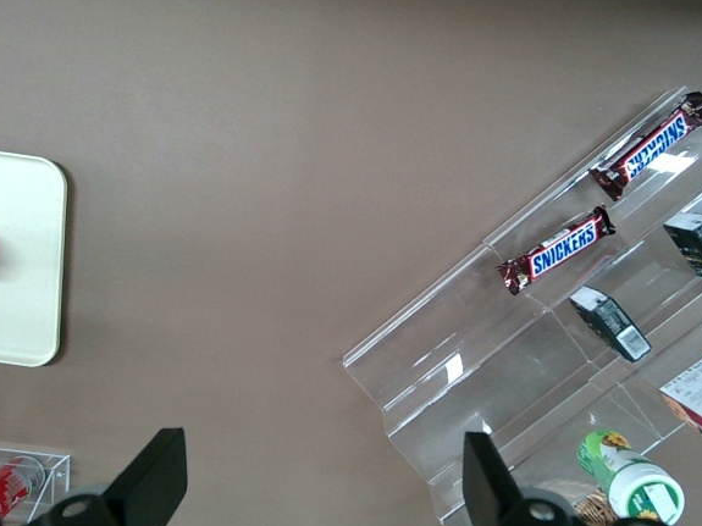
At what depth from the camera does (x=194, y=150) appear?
594mm

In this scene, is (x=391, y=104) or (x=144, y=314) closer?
(x=391, y=104)

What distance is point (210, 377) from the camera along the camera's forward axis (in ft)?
2.056

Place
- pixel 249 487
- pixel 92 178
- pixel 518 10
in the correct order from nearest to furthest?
1. pixel 518 10
2. pixel 92 178
3. pixel 249 487

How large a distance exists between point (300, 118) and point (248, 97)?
67 millimetres

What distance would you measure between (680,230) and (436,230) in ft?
0.832

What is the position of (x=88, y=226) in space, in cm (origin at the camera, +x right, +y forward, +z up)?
(-32.4, 61.2, 4.5)

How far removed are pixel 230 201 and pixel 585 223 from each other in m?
0.411

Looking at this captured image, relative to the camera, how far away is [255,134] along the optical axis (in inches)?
23.13

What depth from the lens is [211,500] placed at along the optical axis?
2.124ft

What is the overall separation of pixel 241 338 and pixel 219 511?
0.239 m

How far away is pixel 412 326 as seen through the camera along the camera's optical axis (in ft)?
1.976

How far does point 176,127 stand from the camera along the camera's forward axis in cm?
59.1

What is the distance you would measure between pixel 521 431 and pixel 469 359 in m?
0.117

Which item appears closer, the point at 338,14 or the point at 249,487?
the point at 338,14

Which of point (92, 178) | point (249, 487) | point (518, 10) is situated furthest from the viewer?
point (249, 487)

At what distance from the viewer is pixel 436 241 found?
1.956 feet

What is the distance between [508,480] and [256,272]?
1.721 feet

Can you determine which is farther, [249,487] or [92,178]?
[249,487]

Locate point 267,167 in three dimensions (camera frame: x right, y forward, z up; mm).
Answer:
(-101, 592, 116)

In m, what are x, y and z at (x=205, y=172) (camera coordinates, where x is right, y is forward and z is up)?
(-0.176, 0.596, 0.110)

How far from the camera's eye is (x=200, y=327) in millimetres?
619

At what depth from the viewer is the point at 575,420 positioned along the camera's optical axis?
0.596 metres
